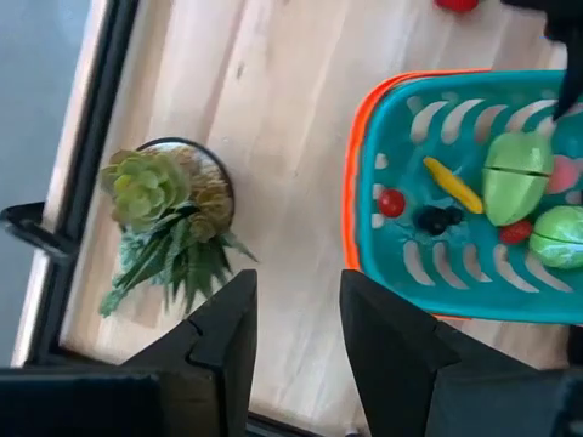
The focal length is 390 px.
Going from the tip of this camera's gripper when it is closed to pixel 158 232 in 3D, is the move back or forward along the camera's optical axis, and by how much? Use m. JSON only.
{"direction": "forward", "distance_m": 0.177}

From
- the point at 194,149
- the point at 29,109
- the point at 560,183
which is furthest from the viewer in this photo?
the point at 29,109

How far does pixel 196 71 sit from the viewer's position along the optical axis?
1.173 feet

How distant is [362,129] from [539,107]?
0.173 meters

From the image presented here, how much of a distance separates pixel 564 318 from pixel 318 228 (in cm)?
19.4

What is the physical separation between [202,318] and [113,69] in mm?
348

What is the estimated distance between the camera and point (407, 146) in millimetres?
357

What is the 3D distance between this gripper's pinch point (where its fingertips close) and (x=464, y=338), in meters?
0.048

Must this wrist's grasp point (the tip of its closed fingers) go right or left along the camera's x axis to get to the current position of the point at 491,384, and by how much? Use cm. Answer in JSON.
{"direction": "right", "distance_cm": 2.0}

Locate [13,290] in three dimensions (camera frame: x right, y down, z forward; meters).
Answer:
(-0.952, 0.247, 1.284)

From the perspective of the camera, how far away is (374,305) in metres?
0.083

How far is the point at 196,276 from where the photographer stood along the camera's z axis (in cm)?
27.7

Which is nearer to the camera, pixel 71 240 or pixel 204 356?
pixel 204 356

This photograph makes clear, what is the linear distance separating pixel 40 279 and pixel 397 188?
351 mm

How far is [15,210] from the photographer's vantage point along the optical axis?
0.358m

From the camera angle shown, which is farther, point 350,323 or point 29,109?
point 29,109

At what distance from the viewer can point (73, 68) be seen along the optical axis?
1190mm

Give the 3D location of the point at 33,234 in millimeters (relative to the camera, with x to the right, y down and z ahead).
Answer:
(-232, 15, 338)

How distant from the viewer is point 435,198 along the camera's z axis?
1.182ft

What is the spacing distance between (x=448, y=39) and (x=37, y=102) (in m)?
1.298

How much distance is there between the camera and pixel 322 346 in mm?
382

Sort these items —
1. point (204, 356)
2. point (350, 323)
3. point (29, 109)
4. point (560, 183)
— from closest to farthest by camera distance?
point (204, 356), point (350, 323), point (560, 183), point (29, 109)

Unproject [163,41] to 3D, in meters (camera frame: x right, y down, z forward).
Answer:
(-0.118, -0.163, 0.355)

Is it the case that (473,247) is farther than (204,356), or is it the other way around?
(473,247)

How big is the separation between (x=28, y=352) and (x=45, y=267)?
0.089m

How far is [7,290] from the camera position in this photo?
1.285 metres

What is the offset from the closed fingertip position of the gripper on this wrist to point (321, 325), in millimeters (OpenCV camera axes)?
(24, 83, 270)
